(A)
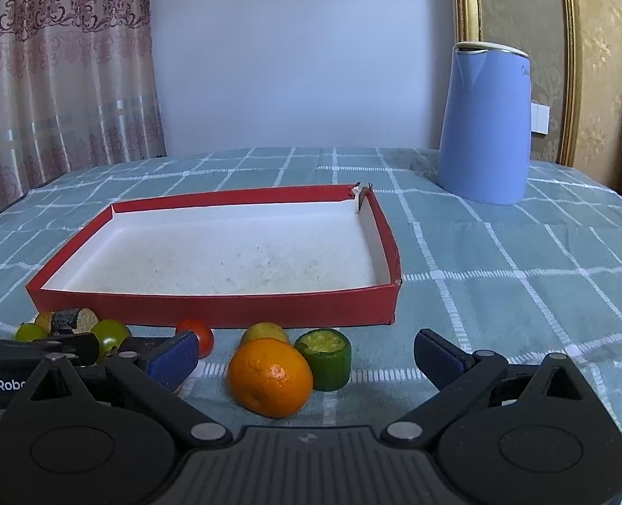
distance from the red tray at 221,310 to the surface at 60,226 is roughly 0.380 metres
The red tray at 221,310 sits 0.213 metres from the camera.
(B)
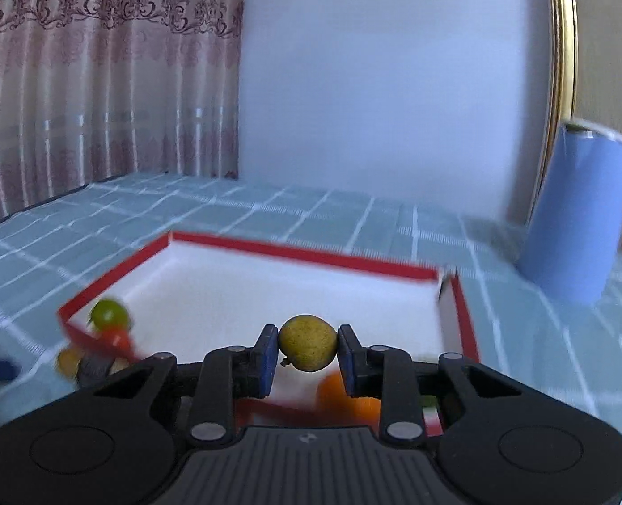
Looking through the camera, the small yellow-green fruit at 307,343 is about 0.126 metres away.
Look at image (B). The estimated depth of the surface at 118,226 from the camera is 0.455 metres.
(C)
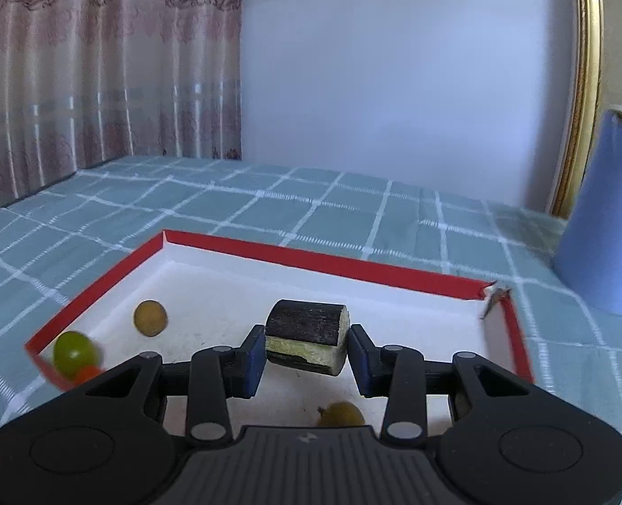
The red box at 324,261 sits 0.279 metres from the camera.
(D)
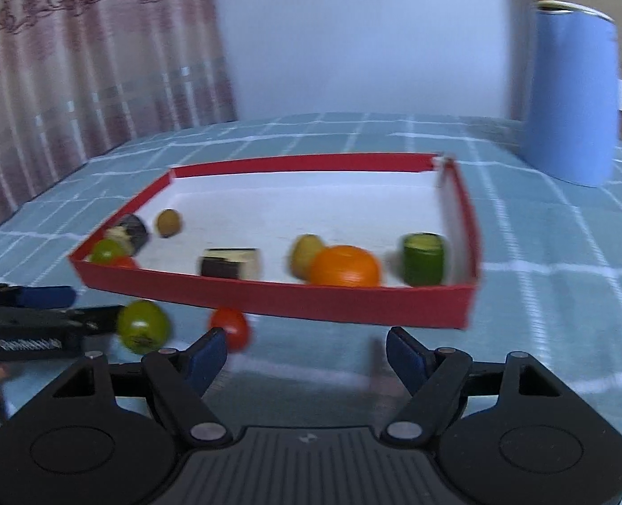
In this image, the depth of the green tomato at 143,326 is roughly 0.175 metres.
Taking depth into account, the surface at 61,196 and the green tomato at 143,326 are 0.505 metres apart.
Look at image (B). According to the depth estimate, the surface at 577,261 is 0.319 metres from the camera.
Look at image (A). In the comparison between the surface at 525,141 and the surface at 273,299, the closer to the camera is the surface at 273,299.
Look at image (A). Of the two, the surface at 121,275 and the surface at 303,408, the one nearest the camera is the surface at 303,408.
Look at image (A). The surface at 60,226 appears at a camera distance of 0.403 metres.
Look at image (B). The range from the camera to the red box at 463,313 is 0.257 metres.
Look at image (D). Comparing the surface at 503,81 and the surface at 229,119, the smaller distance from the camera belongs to the surface at 503,81.
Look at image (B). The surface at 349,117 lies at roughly 1.092 metres from the camera.
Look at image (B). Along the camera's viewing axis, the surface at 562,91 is 0.622 metres out.
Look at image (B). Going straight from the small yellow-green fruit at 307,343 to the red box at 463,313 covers 0.185 metres.
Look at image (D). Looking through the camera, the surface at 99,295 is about 0.240 metres away.
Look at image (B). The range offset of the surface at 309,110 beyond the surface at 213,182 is 0.439 metres.
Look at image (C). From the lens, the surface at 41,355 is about 0.166 metres away.
